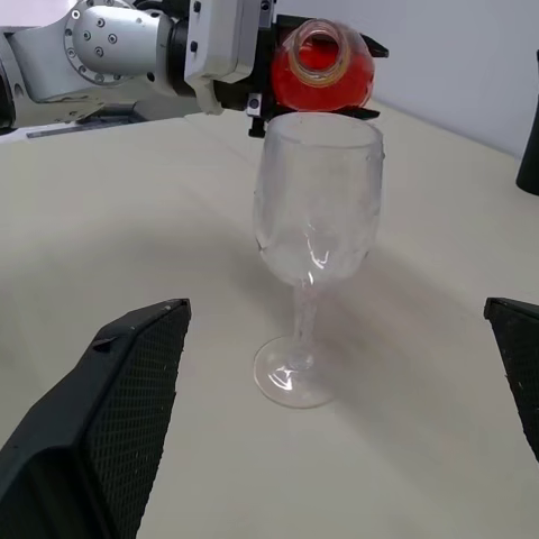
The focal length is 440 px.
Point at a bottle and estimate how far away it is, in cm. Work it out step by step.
Pixel: (322, 67)
Endpoints: (272, 65), (373, 65)
Size in the image = 373 − 272 = 101 px
Real size ≈ 6.2 cm
Depth = focal length × real size / size in the image = 440 × 6.2 / 101 = 27.0 cm
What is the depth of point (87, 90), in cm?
31.0
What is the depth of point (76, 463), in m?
0.06
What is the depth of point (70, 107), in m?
0.33
